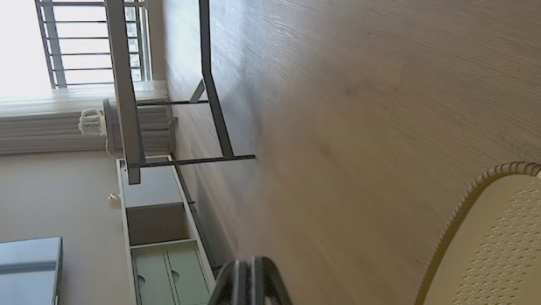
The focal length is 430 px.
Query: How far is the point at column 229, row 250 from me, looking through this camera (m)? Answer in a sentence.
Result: From the lens, the point at column 229, row 250 is about 2.10 m away.
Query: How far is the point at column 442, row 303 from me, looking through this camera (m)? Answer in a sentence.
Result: From the lens, the point at column 442, row 303 is about 0.47 m away.
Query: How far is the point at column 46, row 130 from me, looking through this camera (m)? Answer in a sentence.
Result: From the lens, the point at column 46, row 130 is about 3.41 m away.
